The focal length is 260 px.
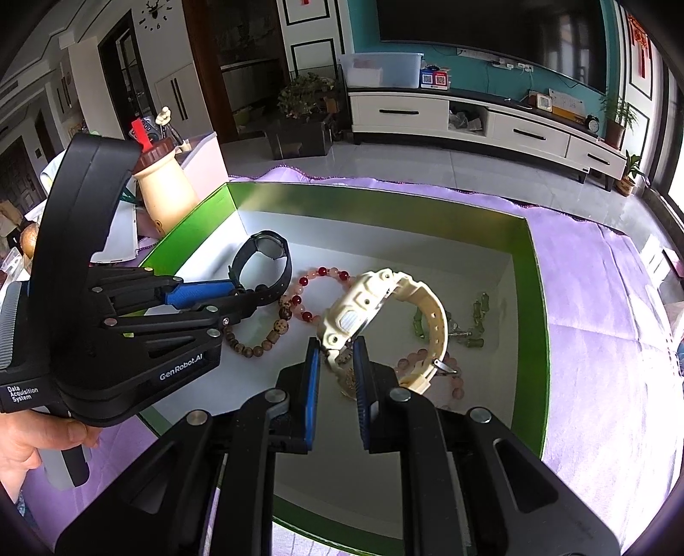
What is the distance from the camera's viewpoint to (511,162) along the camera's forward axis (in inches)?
51.29

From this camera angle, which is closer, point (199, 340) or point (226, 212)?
point (199, 340)

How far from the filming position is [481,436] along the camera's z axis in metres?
0.054

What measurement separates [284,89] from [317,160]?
2.004 ft

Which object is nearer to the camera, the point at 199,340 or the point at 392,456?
the point at 199,340

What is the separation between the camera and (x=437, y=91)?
117.0 cm

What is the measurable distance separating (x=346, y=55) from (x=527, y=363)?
65.93 inches

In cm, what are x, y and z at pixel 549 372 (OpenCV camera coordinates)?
(9.1, 4.1, 8.0)

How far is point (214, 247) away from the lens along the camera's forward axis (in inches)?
9.72

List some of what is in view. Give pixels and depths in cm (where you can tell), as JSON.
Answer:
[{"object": "pink bracelet", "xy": [457, 384]}, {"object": "brown wooden bead bracelet", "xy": [257, 349]}, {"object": "cream watch", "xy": [364, 308], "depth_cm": 10.9}]

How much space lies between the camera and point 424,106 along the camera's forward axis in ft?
4.067

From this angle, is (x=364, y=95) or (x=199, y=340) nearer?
(x=199, y=340)

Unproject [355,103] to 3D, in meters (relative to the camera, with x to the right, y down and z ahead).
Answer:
(0.103, -1.055, 1.337)

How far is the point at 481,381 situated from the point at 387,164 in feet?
4.598

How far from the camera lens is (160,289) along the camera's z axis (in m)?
0.149

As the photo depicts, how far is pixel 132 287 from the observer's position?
130mm

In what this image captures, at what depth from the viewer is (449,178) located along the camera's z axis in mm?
1196

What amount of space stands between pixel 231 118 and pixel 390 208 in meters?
2.721
